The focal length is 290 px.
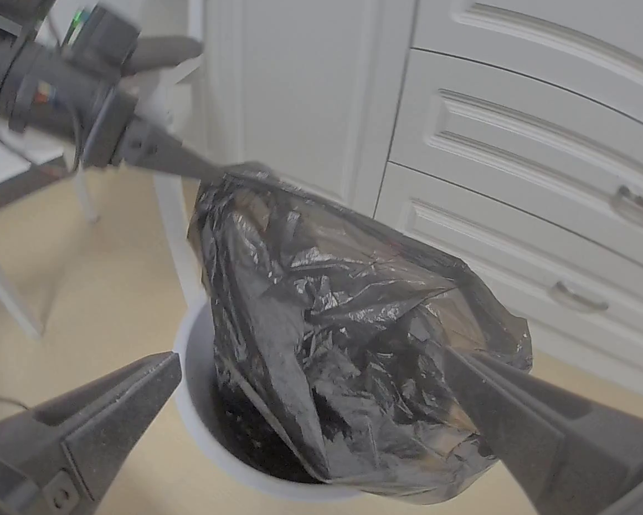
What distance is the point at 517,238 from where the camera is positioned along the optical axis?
16.11 inches

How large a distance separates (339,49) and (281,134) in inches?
8.22

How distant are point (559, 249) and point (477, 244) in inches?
5.28

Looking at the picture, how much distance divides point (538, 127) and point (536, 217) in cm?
13.3

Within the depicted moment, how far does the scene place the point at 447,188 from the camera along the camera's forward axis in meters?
0.427

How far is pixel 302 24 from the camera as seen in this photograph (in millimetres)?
378

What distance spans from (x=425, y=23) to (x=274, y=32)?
0.875 ft

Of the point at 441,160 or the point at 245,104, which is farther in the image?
the point at 245,104

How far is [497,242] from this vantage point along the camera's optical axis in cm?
43.2

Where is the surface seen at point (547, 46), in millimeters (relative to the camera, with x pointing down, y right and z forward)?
(-245, 287, 240)

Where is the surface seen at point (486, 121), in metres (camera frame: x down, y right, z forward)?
(-0.179, 0.232, 0.338)

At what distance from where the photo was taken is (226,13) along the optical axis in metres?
0.424

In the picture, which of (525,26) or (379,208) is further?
(379,208)

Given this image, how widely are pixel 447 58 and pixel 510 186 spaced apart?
0.667 feet

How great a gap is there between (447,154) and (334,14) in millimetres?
280

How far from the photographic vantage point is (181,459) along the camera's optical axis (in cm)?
32.6

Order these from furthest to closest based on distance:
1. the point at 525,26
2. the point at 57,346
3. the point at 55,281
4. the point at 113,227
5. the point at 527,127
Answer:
1. the point at 113,227
2. the point at 55,281
3. the point at 57,346
4. the point at 527,127
5. the point at 525,26

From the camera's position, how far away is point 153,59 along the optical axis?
0.605ft

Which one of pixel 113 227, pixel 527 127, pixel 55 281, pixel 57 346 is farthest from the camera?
pixel 113 227

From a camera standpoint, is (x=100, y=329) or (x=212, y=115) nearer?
(x=100, y=329)

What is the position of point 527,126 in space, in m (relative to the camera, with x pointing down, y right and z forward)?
(-0.164, 0.280, 0.312)

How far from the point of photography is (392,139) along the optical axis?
1.413 ft

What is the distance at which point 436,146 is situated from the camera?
39.8 cm
